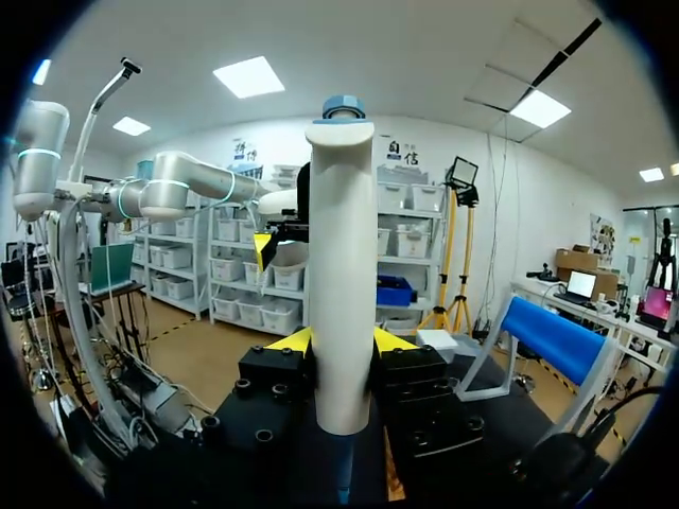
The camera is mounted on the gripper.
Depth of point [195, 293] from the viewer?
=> Looks like 215.3 centimeters.
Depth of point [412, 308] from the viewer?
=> Looks like 189.5 centimeters.
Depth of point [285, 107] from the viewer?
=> Looks like 229.3 centimeters.
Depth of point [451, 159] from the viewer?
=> Looks like 229.9 centimeters.
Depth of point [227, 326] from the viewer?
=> Looks like 218.6 centimeters.
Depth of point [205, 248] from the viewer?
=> Looks like 237.8 centimeters.
